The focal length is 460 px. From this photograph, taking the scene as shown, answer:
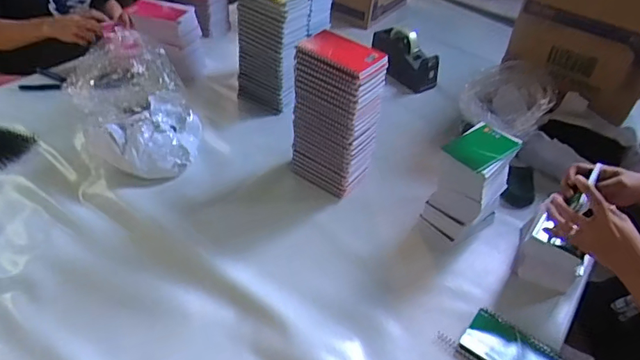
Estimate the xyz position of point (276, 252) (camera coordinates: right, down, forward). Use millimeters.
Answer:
(-76, 126, 800)

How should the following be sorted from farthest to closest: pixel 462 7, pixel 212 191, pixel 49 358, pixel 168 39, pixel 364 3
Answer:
pixel 462 7
pixel 364 3
pixel 168 39
pixel 212 191
pixel 49 358

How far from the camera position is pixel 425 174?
817 millimetres

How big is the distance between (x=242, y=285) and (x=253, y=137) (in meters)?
0.367

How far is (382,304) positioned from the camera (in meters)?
0.732

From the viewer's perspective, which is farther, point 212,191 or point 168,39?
point 168,39

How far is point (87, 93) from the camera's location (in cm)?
90.7

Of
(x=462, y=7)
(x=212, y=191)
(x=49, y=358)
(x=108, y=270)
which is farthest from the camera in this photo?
(x=462, y=7)

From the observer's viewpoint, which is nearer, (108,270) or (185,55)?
(108,270)

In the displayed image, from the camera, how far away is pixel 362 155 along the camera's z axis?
0.849 metres

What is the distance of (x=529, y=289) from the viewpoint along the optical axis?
76.1 centimetres

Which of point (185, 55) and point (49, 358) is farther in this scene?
point (185, 55)

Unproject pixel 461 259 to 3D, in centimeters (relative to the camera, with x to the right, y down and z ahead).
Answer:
(24.3, 13.7, 78.9)

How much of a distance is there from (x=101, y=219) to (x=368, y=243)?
18.77 inches

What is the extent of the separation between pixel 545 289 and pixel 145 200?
0.714 m

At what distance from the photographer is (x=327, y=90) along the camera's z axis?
0.768m

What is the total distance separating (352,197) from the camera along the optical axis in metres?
0.884

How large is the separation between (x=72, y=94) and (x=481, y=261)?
830mm

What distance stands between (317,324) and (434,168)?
330 mm

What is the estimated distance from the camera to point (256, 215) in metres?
0.847

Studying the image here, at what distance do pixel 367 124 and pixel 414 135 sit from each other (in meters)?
0.328

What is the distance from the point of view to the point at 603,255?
0.717 m

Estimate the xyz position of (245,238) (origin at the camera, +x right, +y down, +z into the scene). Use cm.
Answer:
(-13.1, 10.3, 81.4)
